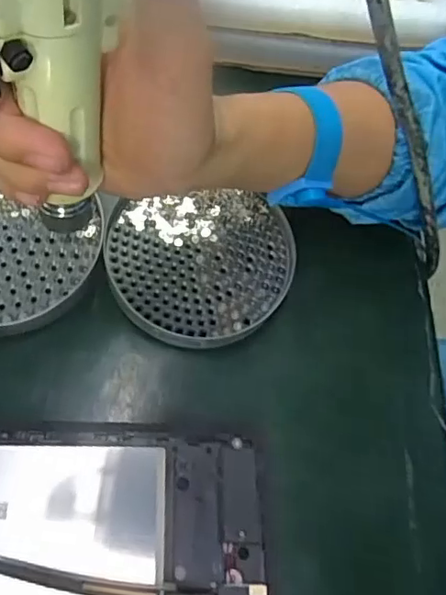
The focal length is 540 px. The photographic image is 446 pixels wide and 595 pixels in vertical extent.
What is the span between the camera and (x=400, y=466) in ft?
1.059

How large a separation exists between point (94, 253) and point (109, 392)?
0.257 feet

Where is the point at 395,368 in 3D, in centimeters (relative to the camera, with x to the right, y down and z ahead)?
(9.7, 3.4, 34.1)

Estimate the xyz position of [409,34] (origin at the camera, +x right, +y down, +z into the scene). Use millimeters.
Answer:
(141, -200, 383)

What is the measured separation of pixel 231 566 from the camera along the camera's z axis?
270mm

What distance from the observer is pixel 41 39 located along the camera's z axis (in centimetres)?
15.0

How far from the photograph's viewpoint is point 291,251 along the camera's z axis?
344 mm

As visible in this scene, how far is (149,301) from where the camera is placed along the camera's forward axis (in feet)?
1.054

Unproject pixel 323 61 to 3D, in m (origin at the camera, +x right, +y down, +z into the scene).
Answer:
(0.078, -0.186, 0.397)

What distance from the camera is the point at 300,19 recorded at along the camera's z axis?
367 millimetres

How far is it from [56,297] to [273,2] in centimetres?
25.7

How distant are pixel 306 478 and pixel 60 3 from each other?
0.848ft

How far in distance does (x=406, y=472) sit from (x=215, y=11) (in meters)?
0.311

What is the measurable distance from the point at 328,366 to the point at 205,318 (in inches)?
3.04

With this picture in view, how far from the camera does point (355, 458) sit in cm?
32.0

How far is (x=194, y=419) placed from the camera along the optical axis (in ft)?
1.015

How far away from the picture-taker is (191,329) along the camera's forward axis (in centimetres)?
32.1
